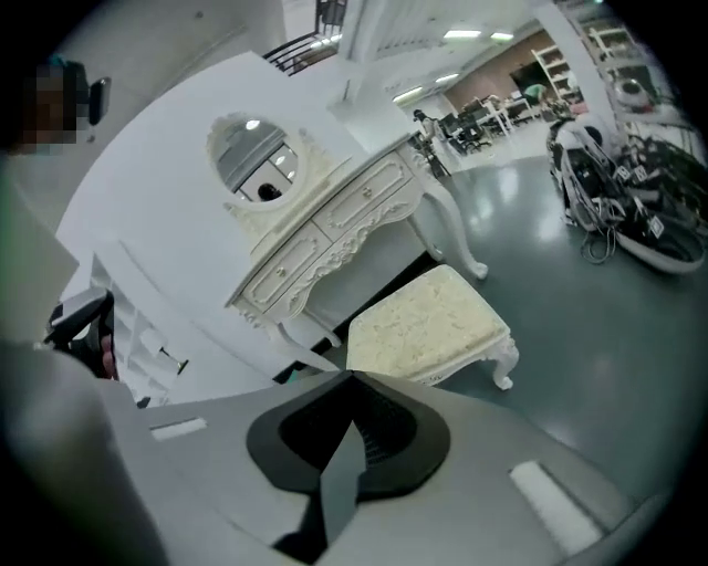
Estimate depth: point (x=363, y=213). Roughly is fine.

The camera sees point (x=363, y=213) at a depth of 0.56 m.

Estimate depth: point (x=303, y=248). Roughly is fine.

The camera sees point (x=303, y=248) at a depth of 0.57 m.

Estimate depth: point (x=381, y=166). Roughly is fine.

The camera sees point (x=381, y=166) at a depth of 0.49 m.

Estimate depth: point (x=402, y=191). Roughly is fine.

The camera sees point (x=402, y=191) at a depth of 0.53 m.

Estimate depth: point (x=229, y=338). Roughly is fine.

The camera sees point (x=229, y=338) at a depth of 1.04 m.

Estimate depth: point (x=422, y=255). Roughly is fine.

The camera sees point (x=422, y=255) at a depth of 1.11 m.

